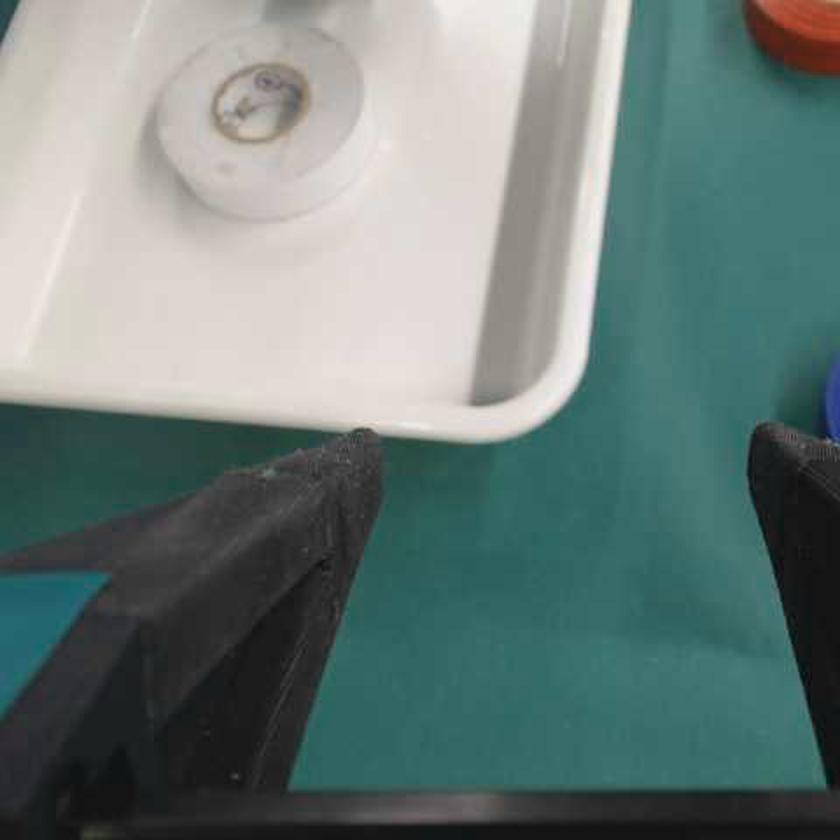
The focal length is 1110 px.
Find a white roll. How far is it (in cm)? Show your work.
Position in the image: (266, 121)
Edge pixels: (165, 151), (364, 97)
Apparent size = sqrt((364 - 165)**2 + (151 - 97)**2) = 206 px
True size ~ 7.2 cm
Distance = focal length * true size / apparent size = 1110 * 7.2 / 206 = 38.8 cm
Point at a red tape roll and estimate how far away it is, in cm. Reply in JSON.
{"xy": [823, 35], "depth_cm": 40.1}
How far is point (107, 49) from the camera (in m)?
0.436
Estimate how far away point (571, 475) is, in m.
0.357
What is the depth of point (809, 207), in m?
0.393
